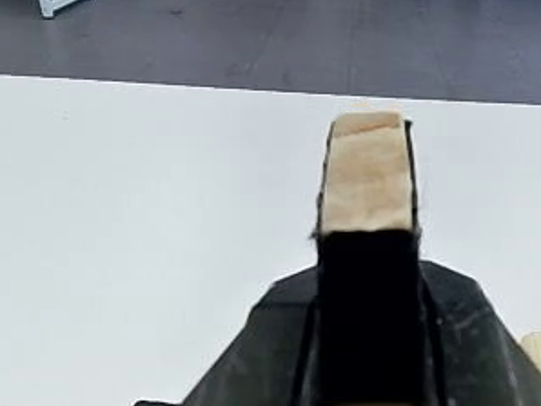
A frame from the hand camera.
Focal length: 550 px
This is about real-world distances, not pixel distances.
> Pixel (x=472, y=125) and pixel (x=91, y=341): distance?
0.266 m
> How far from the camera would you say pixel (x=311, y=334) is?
0.074 m
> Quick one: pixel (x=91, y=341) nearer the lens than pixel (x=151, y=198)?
yes
